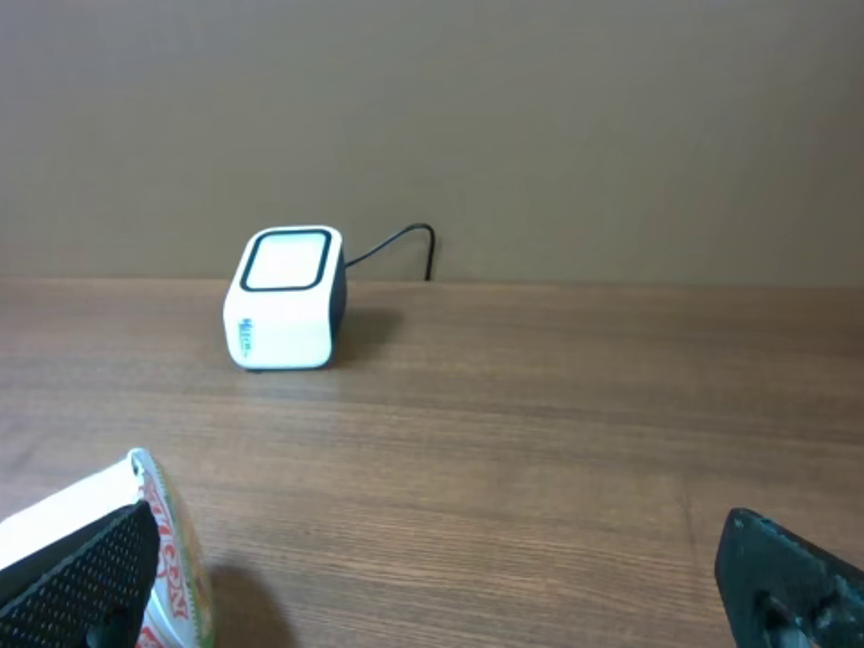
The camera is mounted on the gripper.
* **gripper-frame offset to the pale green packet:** Left by 103 mm, then down by 130 mm, then forward by 86 mm.
